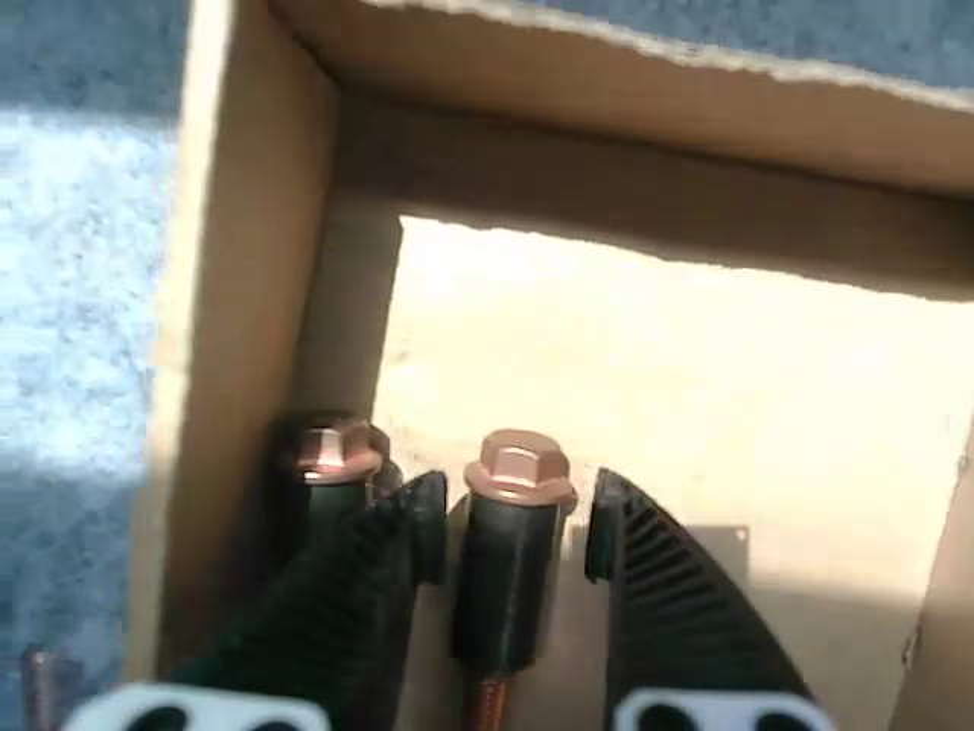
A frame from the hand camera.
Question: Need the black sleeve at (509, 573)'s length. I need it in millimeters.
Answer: about 31 millimeters

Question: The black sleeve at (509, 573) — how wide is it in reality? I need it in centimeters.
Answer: about 1.5 centimeters

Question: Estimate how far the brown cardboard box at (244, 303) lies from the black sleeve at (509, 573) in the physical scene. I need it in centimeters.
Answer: about 6.1 centimeters

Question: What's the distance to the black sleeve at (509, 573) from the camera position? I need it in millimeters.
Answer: about 117 millimeters

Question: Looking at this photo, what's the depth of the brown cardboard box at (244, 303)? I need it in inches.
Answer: about 4.1 inches

